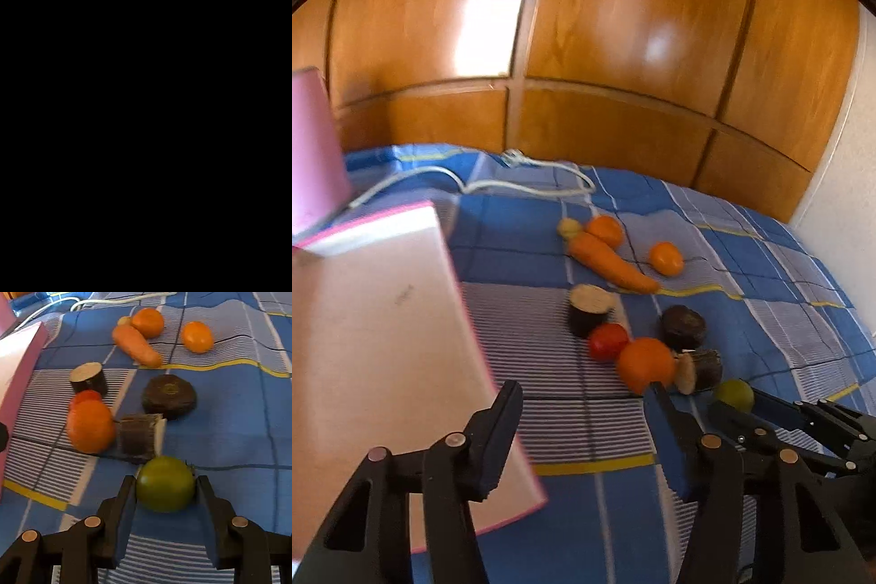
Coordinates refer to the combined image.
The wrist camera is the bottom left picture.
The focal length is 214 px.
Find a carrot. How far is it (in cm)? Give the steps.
Location: (137, 345)
Edge pixels: (128, 355), (145, 339)
Apparent size = √((145 − 128)² + (355 − 339)²) = 23 px
True size ≈ 2.5 cm
Depth = focal length × true size / apparent size = 214 × 2.5 / 23 = 23.3 cm
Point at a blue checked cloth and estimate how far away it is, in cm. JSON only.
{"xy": [291, 425], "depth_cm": 14.8}
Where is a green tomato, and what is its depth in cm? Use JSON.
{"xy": [166, 483], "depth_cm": 10.7}
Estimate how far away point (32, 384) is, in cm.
22.7
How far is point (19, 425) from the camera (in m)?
0.18
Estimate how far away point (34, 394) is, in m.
0.21
